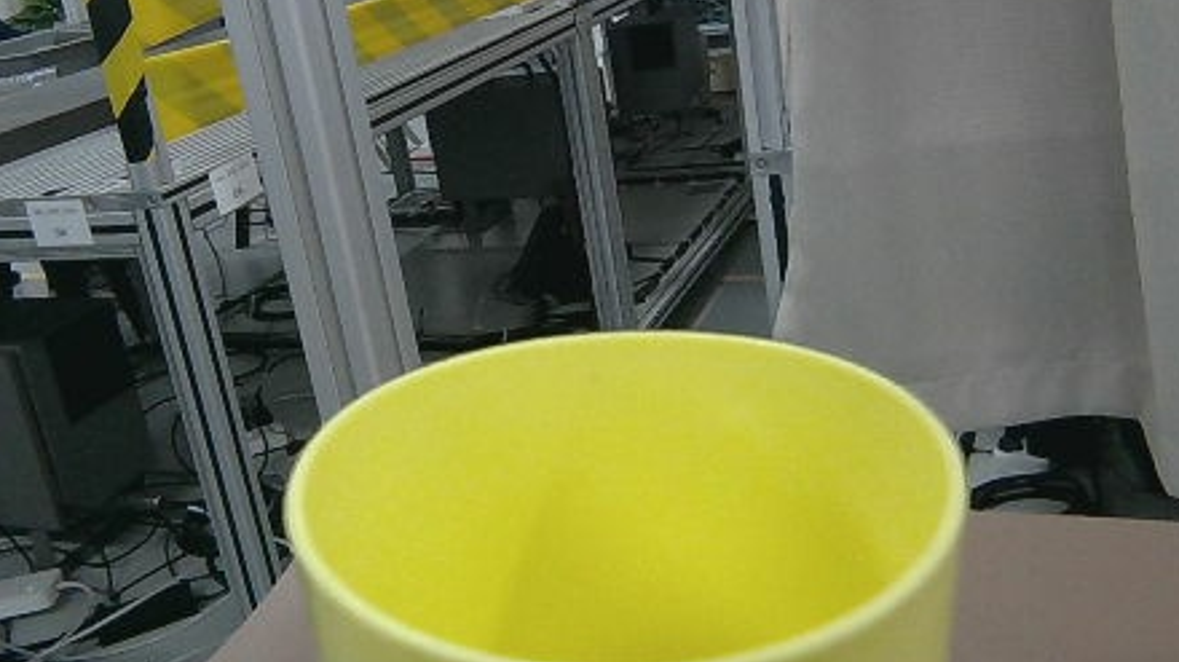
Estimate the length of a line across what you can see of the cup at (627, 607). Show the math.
Actual size: about 6.0 cm
Edge pixels: (312, 607), (949, 607)
Size in pixels = 949 - 312 = 637 px
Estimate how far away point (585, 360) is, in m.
0.17
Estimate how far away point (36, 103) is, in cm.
181.0
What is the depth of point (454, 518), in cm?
15.9
